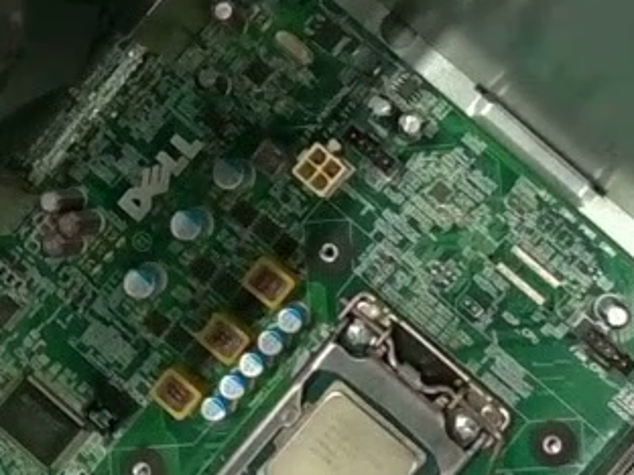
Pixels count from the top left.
(1) Say which is nearer to the lens: the spot at column 236, row 149 or the spot at column 584, row 13.
Solution: The spot at column 584, row 13.
(2) The spot at column 35, row 210: more than 47 centimeters from the lens or not?
Solution: No.
(3) Report the depth value at the spot at column 376, row 402.
Solution: Approximately 20.5 centimeters.
(4) What's the z-distance of the spot at column 15, row 409 from the camera?
Solution: Approximately 22.3 centimeters.
(5) For this image, determine the depth of the spot at column 305, row 429.
Solution: Approximately 20.5 centimeters.
(6) If I'm looking through this camera, how far away is the spot at column 285, row 400?
Solution: Approximately 20.8 centimeters.
